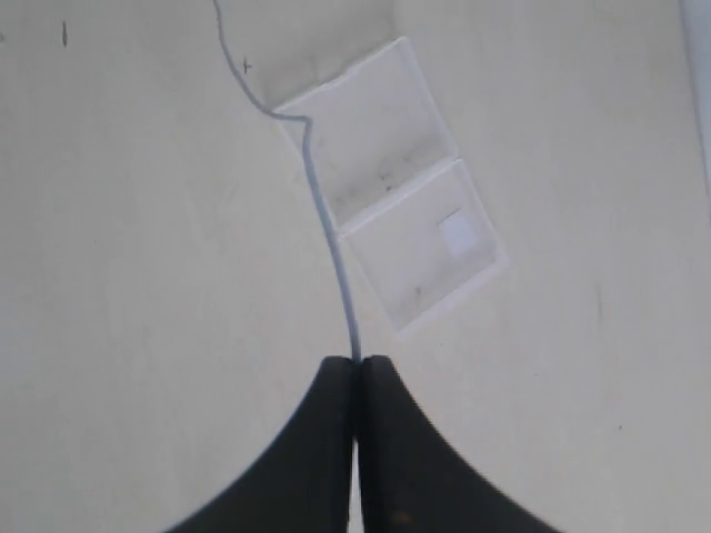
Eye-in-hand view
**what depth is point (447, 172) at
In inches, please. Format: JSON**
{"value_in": 16.5}

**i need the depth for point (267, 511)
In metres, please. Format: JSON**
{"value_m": 0.064}

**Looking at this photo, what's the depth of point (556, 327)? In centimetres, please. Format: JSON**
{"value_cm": 46.4}

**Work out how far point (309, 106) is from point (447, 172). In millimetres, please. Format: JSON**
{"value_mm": 117}

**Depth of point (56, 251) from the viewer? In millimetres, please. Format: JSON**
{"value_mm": 337}

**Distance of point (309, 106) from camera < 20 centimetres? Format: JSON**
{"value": false}

